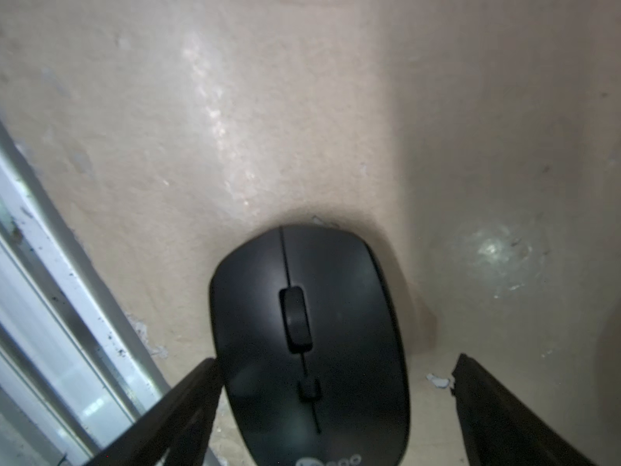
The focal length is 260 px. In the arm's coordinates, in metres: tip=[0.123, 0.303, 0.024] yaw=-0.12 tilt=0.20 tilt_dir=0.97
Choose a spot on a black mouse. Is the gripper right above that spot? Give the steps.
Black mouse: pixel (307, 335)
Where the gripper would land: (338, 380)
Offset right in the image ≈ -0.010 m
Offset up in the image ≈ 0.027 m
Image right, in the arm's axes = (cos(yaw), sin(yaw)) = (cos(-0.12), sin(-0.12)) = (0.993, -0.120)
Image up, in the arm's axes = (-sin(yaw), cos(yaw)) = (0.120, 0.993)
Move = offset right × image right + offset up × image up = -0.010 × (0.993, -0.120) + 0.027 × (0.120, 0.993) = (-0.007, 0.028) m
New position = tip + move = (0.123, 0.303) + (-0.007, 0.028) = (0.116, 0.331) m
Distance to move = √((-0.007)² + 0.028²) = 0.029 m
Lined up (within 0.02 m)? 0.029 ≥ 0.02, so no
